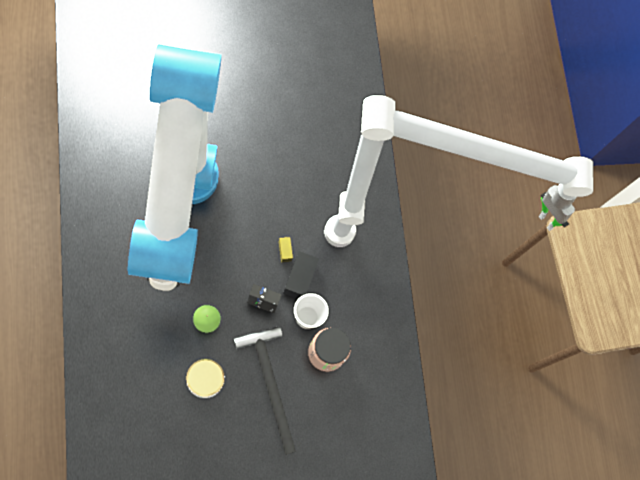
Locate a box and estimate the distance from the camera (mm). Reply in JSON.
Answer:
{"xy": [264, 298], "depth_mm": 2075}

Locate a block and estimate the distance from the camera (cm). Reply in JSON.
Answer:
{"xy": [285, 249], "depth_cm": 217.4}

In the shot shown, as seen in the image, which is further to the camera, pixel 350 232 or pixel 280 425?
pixel 350 232

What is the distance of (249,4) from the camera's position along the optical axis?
238.9cm

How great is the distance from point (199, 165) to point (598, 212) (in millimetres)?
1368

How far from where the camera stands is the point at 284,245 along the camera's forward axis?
2177mm

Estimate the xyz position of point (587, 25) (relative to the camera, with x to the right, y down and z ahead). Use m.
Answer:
(0.961, -0.770, 3.254)

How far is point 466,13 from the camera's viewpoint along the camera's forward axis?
11.444 feet

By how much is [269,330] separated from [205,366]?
0.561 ft

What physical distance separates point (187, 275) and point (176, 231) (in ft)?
0.278

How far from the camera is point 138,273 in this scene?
169.8 cm

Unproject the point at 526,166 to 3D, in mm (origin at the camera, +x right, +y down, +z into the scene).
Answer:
(388, -138, 1702)

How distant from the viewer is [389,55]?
339.0cm

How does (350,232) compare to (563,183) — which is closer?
(563,183)

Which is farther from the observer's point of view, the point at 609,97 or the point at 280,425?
the point at 609,97

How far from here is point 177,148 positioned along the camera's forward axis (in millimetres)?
1638

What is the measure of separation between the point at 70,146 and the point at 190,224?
1.153 feet

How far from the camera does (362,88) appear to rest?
2362 mm

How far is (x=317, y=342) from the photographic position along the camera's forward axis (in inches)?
80.67
